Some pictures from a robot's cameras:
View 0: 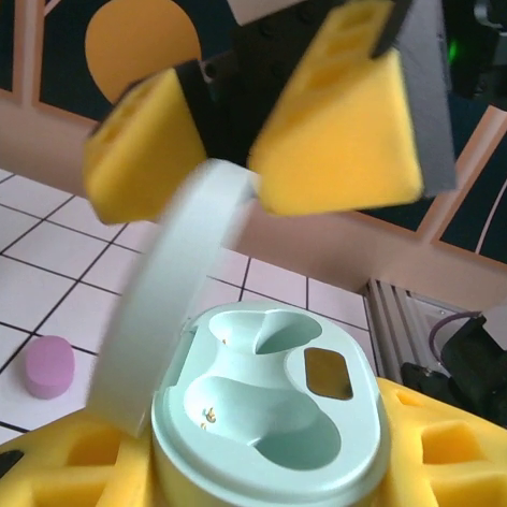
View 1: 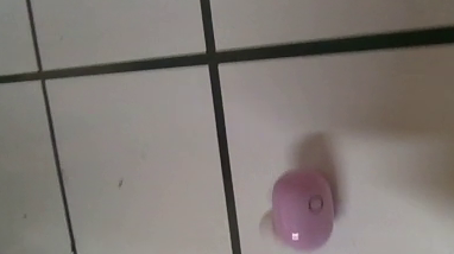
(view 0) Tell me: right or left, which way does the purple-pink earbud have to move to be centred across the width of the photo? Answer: right
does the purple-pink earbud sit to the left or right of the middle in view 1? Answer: right
